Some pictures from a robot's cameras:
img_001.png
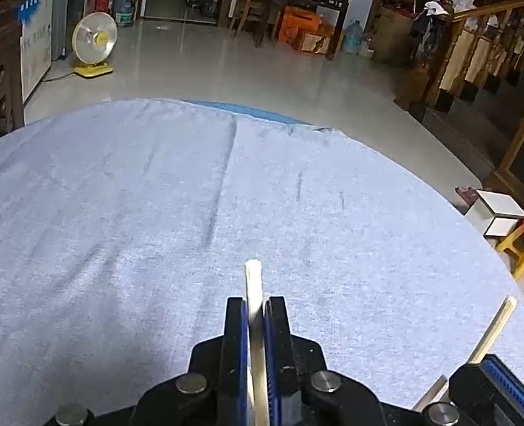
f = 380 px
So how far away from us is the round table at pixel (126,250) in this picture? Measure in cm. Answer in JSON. {"value_cm": 39.7}
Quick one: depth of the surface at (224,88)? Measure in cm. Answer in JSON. {"value_cm": 252.7}
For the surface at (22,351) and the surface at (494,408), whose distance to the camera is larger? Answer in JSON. {"value": "surface at (22,351)"}
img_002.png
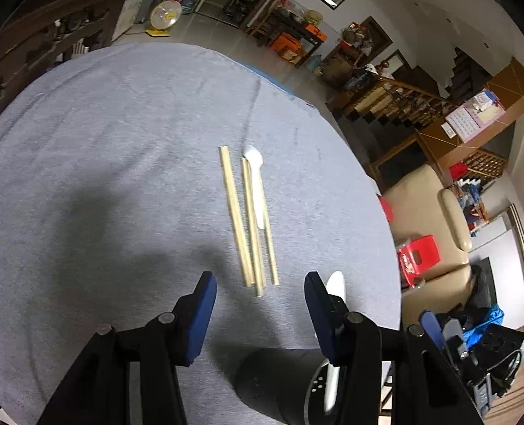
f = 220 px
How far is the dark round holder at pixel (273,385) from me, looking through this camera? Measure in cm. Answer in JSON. {"value_cm": 12.7}
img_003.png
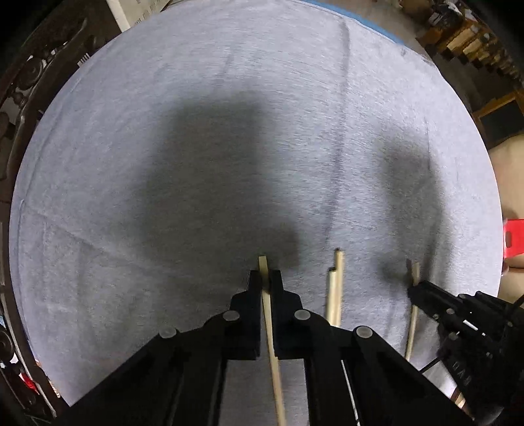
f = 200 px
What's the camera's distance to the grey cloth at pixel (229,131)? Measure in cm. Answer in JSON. {"value_cm": 16.5}
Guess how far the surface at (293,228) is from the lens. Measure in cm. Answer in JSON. {"value_cm": 16.3}
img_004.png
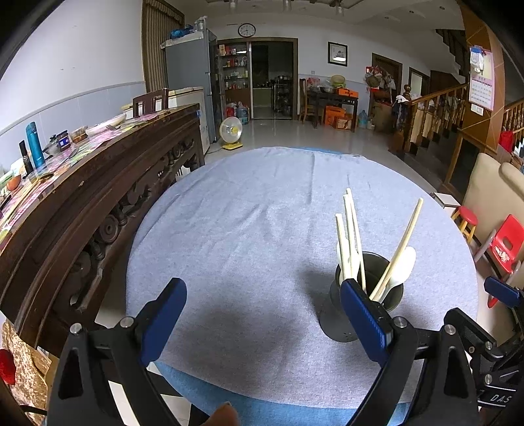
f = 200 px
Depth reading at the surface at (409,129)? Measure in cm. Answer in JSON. {"value_cm": 219.4}
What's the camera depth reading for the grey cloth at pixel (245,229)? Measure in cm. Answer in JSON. {"value_cm": 40.2}
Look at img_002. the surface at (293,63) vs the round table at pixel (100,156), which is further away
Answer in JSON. {"value": "surface at (293,63)"}
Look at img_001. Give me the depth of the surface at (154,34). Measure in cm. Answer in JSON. {"value_cm": 337.9}
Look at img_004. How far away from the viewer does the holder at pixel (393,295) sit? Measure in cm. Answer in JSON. {"value_cm": 17.5}
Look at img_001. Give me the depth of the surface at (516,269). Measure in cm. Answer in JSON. {"value_cm": 152.9}
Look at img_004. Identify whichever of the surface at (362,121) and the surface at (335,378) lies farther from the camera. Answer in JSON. {"value": "surface at (362,121)"}
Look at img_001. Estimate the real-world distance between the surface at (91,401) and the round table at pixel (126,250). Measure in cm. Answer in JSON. {"value_cm": 17.9}
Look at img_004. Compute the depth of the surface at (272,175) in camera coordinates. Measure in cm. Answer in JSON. {"value_cm": 57.8}
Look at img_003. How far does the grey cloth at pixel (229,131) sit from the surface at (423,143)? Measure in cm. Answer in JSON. {"value_cm": 23.8}
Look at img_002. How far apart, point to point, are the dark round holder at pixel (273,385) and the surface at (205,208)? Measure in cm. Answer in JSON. {"value_cm": 19.2}
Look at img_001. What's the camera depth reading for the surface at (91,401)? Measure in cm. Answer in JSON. {"value_cm": 25.8}
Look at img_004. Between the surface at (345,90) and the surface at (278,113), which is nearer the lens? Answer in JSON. {"value": "surface at (345,90)"}
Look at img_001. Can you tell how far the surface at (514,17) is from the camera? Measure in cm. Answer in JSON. {"value_cm": 254.1}
